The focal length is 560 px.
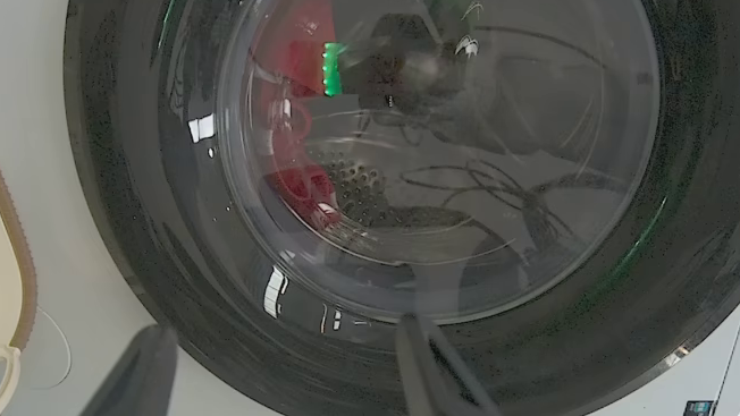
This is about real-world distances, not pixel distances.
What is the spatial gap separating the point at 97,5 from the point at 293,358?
0.26 metres

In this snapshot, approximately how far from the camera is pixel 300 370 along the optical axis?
0.39 m

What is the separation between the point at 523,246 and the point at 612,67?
0.13 meters

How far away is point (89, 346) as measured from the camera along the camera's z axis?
1.448ft

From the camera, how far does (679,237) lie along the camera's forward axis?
0.36 m

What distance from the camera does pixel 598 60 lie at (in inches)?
14.27

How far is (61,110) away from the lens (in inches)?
14.42

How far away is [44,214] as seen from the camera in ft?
1.30

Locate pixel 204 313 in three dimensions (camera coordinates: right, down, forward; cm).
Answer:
(-11.4, 7.4, 37.2)

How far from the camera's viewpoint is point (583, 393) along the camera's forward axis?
386 mm

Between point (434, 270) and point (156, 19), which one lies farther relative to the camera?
point (434, 270)

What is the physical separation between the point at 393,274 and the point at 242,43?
0.20 m

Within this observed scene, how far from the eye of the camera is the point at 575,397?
38.8 cm

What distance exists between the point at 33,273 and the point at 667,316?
44.3cm

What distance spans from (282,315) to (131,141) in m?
0.16

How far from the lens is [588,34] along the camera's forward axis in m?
0.36

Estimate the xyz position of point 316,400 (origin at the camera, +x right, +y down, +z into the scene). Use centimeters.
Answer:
(-3.9, 14.2, 39.6)

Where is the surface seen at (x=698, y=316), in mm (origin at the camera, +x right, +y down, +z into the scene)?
(200, 68, 357)

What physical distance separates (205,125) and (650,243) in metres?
0.29
